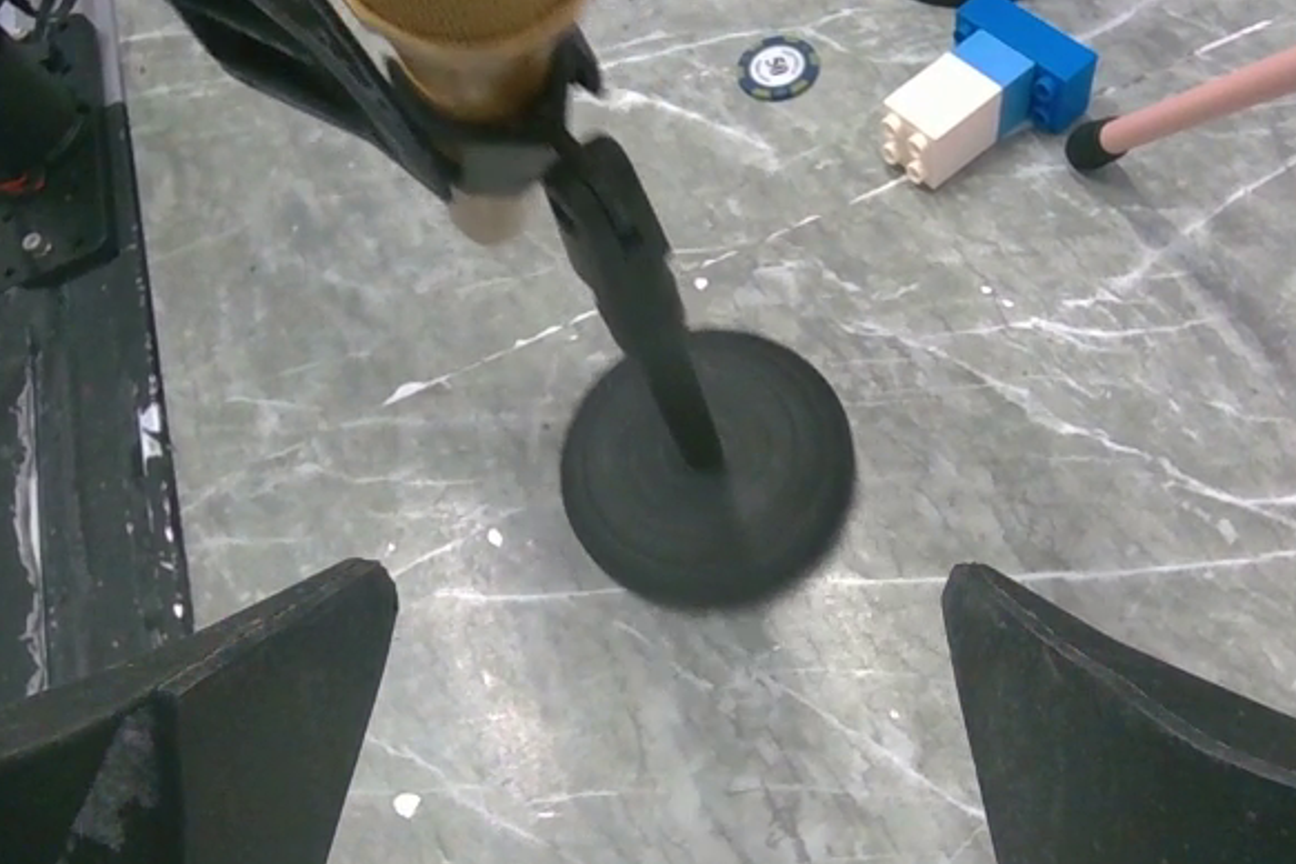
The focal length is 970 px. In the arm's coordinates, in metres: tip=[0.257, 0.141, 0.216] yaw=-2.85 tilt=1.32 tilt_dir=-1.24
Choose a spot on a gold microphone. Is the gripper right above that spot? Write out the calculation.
Gold microphone: at (474, 3)
Spot straight below the gripper: (790, 774)
Error right in the image: about -0.023 m
Error up in the image: about 0.084 m
Image right, in the arm's axes = (cos(yaw), sin(yaw)) = (cos(-2.85), sin(-2.85)) = (-0.958, -0.287)
Image up, in the arm's axes = (-sin(yaw), cos(yaw)) = (0.287, -0.958)
Move = error right * image right + error up * image up = -0.023 * (-0.958, -0.287) + 0.084 * (0.287, -0.958) = (0.046, -0.074) m
Target = tip + move = (0.257, 0.141) + (0.046, -0.074) = (0.303, 0.067) m
Length of the move = sqrt(0.046^2 + (-0.074)^2) = 0.087 m
Lined up (within 0.02 m)? 0.087 >= 0.02, so no
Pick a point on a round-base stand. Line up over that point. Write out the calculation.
Round-base stand: at (710, 538)
Spot straight below the gripper: (790, 774)
Error right in the image: about -0.026 m
Error up in the image: about 0.085 m
Image right, in the arm's axes = (cos(yaw), sin(yaw)) = (cos(-2.85), sin(-2.85)) = (-0.958, -0.287)
Image up, in the arm's axes = (-sin(yaw), cos(yaw)) = (0.287, -0.958)
Move = error right * image right + error up * image up = -0.026 * (-0.958, -0.287) + 0.085 * (0.287, -0.958) = (0.049, -0.074) m
Target = tip + move = (0.257, 0.141) + (0.049, -0.074) = (0.306, 0.067) m
Length of the move = sqrt(0.049^2 + (-0.074)^2) = 0.089 m
Lined up before the move (within 0.02 m)? 0.089 >= 0.02, so no
